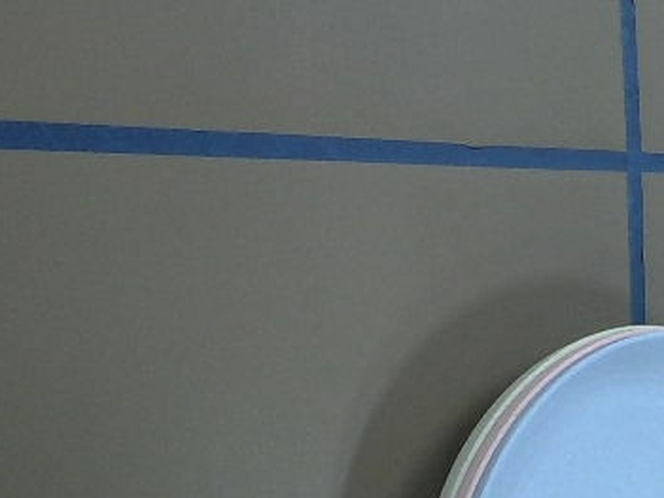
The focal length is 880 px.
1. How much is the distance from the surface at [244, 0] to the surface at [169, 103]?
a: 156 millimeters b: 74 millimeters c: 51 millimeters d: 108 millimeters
c
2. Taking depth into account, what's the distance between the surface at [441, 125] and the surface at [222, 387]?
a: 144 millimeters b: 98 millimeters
a
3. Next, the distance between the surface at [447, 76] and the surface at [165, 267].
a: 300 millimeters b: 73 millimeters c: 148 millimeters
c
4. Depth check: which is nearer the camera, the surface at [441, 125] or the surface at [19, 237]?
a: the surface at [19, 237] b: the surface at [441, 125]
a
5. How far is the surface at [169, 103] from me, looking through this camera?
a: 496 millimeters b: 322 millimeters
b
